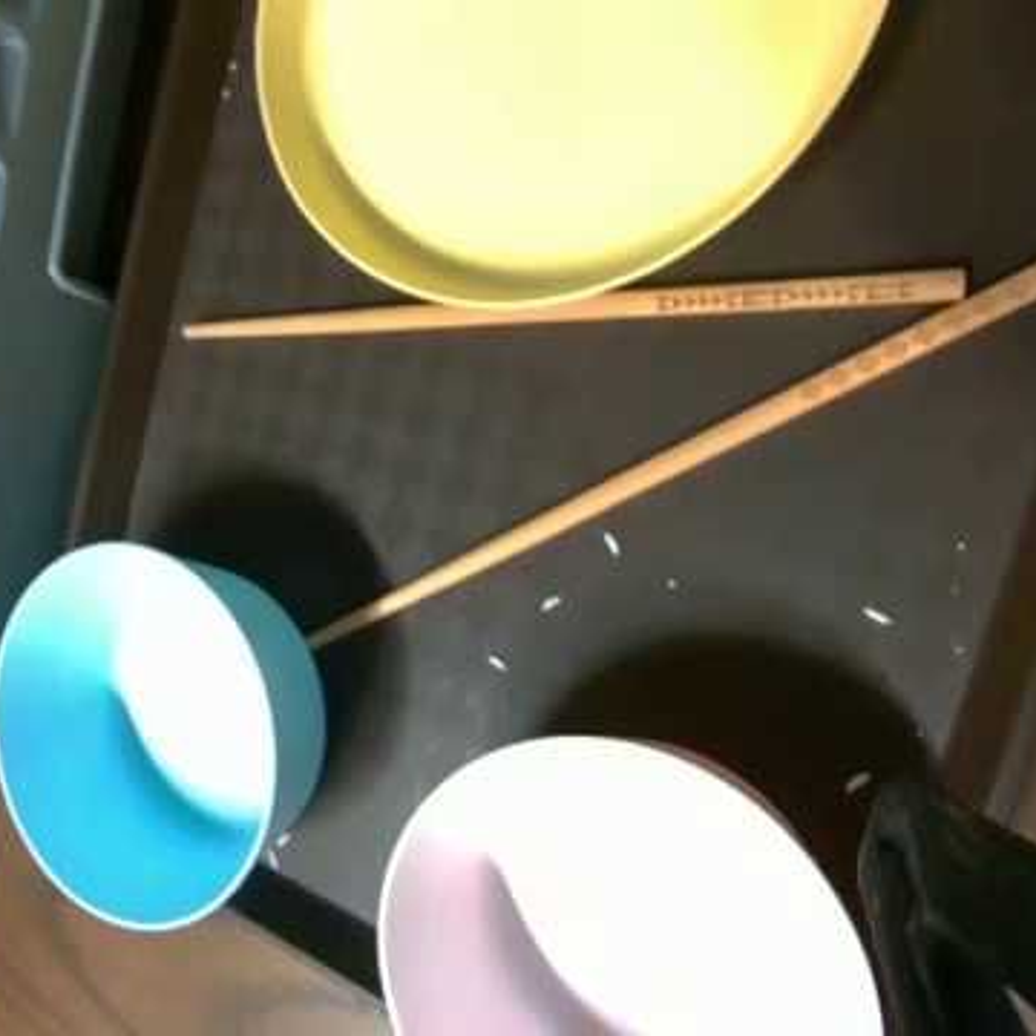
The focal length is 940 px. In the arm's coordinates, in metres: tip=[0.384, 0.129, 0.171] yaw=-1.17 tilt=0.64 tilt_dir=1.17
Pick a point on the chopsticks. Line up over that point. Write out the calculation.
Chopsticks: pixel (738, 433)
Going straight down, the gripper lands at: (713, 654)
Gap right in the image ≈ 0.006 m
Gap up in the image ≈ 0.060 m
Image right, in the arm's axes = (cos(yaw), sin(yaw)) = (cos(-1.17), sin(-1.17)) = (0.390, -0.921)
Image up, in the arm's axes = (-sin(yaw), cos(yaw)) = (0.921, 0.390)
Move = gap right × image right + gap up × image up = 0.006 × (0.390, -0.921) + 0.060 × (0.921, 0.390) = (0.058, 0.018) m
New position = tip + move = (0.384, 0.129) + (0.058, 0.018) = (0.442, 0.147) m
Distance to move = √(0.058² + 0.018²) = 0.061 m
Lined up before the move (within 0.02 m)? 0.061 ≥ 0.02, so no
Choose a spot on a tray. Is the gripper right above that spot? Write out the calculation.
Tray: pixel (798, 602)
Going straight down, the gripper lands at: (713, 654)
Gap right in the image ≈ 0.021 m
Gap up in the image ≈ 0.015 m
Image right, in the arm's axes = (cos(yaw), sin(yaw)) = (cos(-1.17), sin(-1.17)) = (0.390, -0.921)
Image up, in the arm's axes = (-sin(yaw), cos(yaw)) = (0.921, 0.390)
Move = gap right × image right + gap up × image up = 0.021 × (0.390, -0.921) + 0.015 × (0.921, 0.390) = (0.022, -0.013) m
New position = tip + move = (0.384, 0.129) + (0.022, -0.013) = (0.406, 0.116) m
Distance to move = √(0.022² + (-0.013)²) = 0.026 m
Lined up (within 0.02 m)? 0.026 ≥ 0.02, so no
